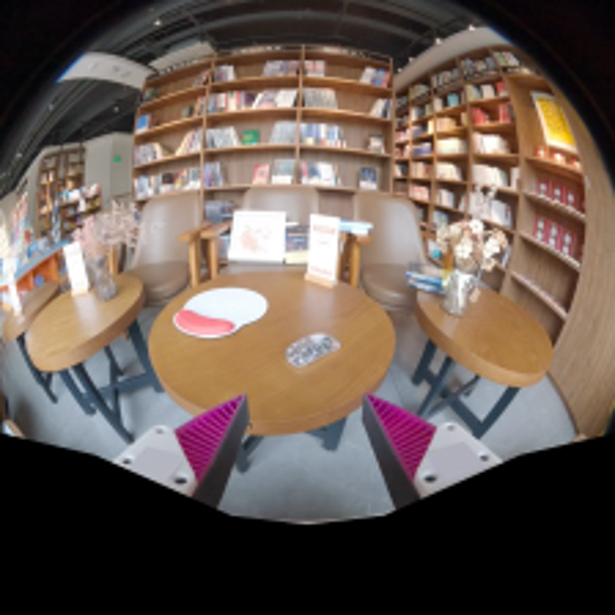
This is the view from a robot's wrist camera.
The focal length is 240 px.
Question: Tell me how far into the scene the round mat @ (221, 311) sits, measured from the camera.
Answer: approx. 59.5 centimetres

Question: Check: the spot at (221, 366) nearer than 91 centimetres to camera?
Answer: yes

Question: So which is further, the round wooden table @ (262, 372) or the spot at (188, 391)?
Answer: the round wooden table @ (262, 372)

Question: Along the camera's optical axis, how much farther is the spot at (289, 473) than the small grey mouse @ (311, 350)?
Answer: approx. 22.2 centimetres

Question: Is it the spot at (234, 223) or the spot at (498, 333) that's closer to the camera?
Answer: the spot at (498, 333)

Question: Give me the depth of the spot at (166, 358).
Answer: approx. 42.5 centimetres

